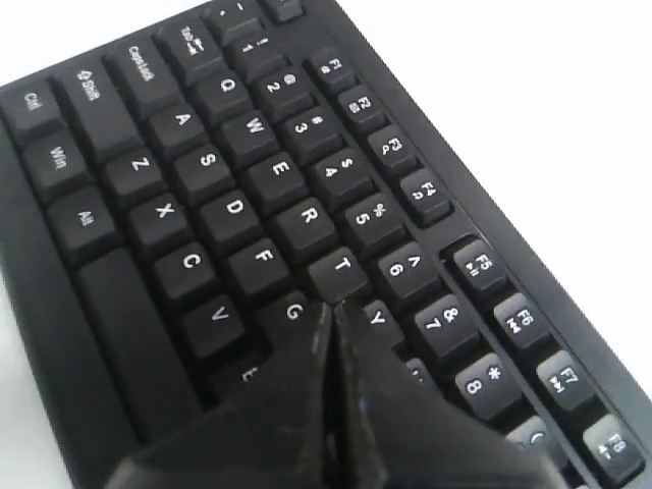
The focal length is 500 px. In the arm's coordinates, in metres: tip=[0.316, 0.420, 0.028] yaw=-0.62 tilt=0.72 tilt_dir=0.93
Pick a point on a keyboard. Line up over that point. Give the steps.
Keyboard: at (220, 168)
Where the gripper would land: (327, 371)
Error right in the image ≈ -0.035 m
Error up in the image ≈ 0.062 m
Image right, in the arm's axes = (cos(yaw), sin(yaw)) = (cos(-0.62), sin(-0.62)) = (0.814, -0.581)
Image up, in the arm's axes = (-sin(yaw), cos(yaw)) = (0.581, 0.814)
Move = error right · image right + error up · image up = -0.035 · (0.814, -0.581) + 0.062 · (0.581, 0.814) = (0.008, 0.071) m
New position = tip + move = (0.316, 0.420) + (0.008, 0.071) = (0.324, 0.491) m
Distance to move = √(0.008² + 0.071²) = 0.071 m
Lined up before the move (within 0.02 m)? 0.071 ≥ 0.02, so no
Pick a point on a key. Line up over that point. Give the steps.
Key: at (127, 325)
Where the gripper would land: (327, 371)
Error right in the image ≈ -0.057 m
Error up in the image ≈ 0.012 m
Image right, in the arm's axes = (cos(yaw), sin(yaw)) = (cos(-0.62), sin(-0.62)) = (0.814, -0.581)
Image up, in the arm's axes = (-sin(yaw), cos(yaw)) = (0.581, 0.814)
Move = error right · image right + error up · image up = -0.057 · (0.814, -0.581) + 0.012 · (0.581, 0.814) = (-0.039, 0.043) m
New position = tip + move = (0.316, 0.420) + (-0.039, 0.043) = (0.277, 0.463) m
Distance to move = √((-0.039)² + 0.043²) = 0.058 m
Lined up before the move (within 0.02 m)? 0.058 ≥ 0.02, so no
